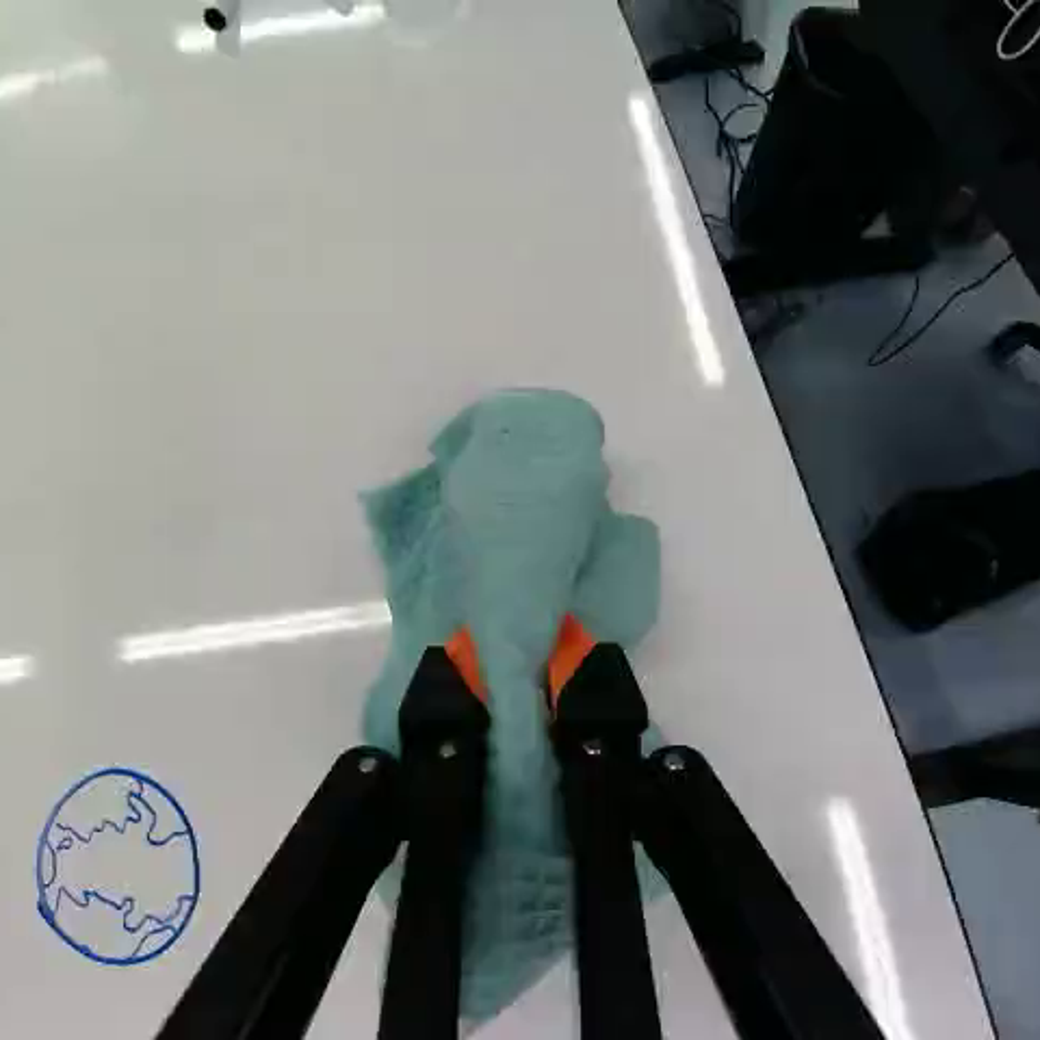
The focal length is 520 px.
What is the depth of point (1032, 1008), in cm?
84.8
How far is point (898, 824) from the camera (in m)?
0.241
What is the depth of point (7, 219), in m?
0.349
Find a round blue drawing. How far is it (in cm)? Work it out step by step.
Pixel: (118, 876)
Opposite edges: (118, 768), (118, 965)
Size in pixels = 965 − 768 = 197 px
Real size ≈ 8.7 cm
Distance = focal length × real size ÷ size in pixels = 520 × 8.7 ÷ 197 = 23.0 cm
